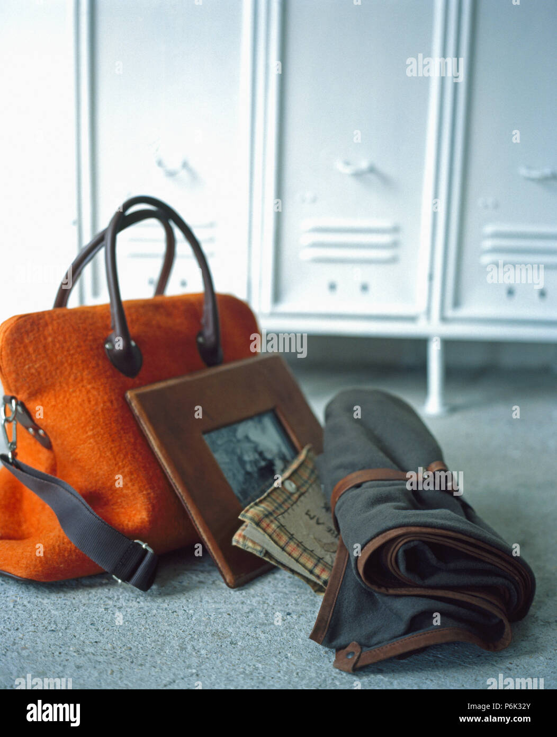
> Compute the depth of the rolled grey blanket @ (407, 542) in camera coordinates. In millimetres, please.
841 millimetres
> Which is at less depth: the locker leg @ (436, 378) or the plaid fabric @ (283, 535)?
The plaid fabric
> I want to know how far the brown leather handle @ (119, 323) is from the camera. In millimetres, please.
986 millimetres
